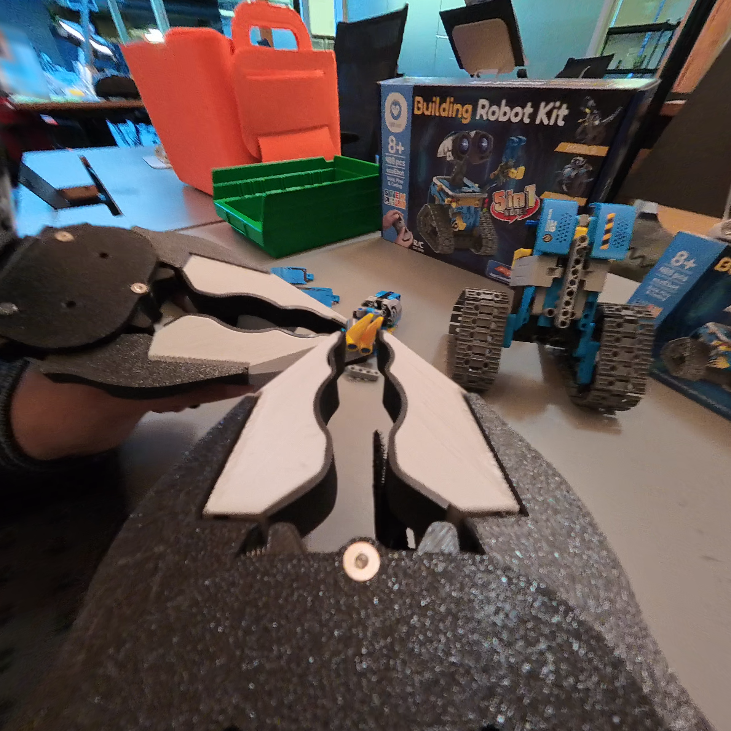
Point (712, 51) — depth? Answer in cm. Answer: Around 153.3 cm
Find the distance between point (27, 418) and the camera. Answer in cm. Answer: Around 16.0 cm
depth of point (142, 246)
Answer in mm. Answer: Around 150 mm
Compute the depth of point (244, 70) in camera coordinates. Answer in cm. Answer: Around 51.5 cm
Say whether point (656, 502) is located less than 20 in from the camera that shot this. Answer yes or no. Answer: Yes
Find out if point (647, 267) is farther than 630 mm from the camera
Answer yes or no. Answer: Yes
